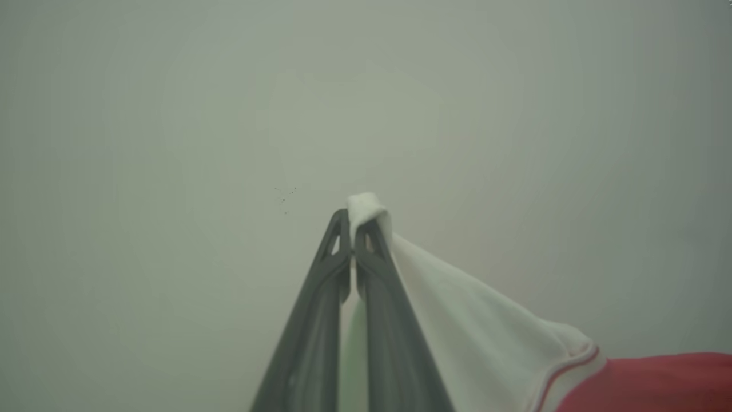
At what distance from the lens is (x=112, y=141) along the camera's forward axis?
37.1 centimetres

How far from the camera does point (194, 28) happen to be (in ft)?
1.320

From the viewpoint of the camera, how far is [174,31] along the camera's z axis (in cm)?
39.7

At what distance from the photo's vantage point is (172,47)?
1.301ft
